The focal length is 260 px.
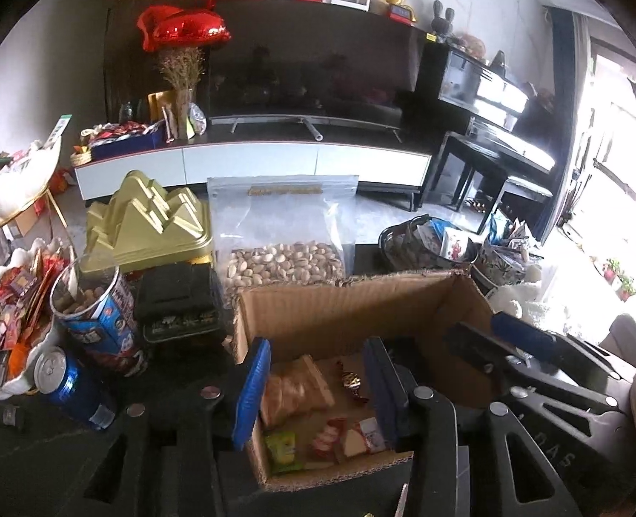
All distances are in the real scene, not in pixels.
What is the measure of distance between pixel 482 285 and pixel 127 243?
2.100 feet

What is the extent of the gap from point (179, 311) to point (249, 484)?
0.207 m

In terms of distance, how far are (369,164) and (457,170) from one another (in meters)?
0.948

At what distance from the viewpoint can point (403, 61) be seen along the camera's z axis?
1169 millimetres

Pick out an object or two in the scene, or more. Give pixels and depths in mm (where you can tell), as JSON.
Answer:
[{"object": "red packet", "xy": [332, 434], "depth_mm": 235}, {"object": "heaped snack bowl", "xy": [9, 323]}, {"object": "gold tin", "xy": [153, 222], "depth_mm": 281}, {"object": "open cardboard box", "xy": [362, 298], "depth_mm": 240}, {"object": "blue can", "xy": [70, 386]}, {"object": "snack tub", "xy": [93, 315], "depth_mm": 176}]

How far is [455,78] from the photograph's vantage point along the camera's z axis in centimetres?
113.9

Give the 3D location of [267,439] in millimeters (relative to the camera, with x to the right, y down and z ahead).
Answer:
(-51, 181, 213)

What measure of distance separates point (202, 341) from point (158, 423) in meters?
0.242

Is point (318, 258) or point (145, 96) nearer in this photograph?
point (318, 258)

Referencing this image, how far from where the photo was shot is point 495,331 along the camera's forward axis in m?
0.150

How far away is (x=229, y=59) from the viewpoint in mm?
1001

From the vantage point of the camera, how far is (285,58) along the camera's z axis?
107.4cm

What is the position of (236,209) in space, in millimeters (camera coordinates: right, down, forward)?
(-108, -66, 332)

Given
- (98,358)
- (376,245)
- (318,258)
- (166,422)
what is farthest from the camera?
(376,245)

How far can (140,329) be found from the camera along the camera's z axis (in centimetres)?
24.4

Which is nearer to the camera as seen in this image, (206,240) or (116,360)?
(116,360)

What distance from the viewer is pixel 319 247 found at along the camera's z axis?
1.354ft

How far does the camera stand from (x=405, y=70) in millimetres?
1217
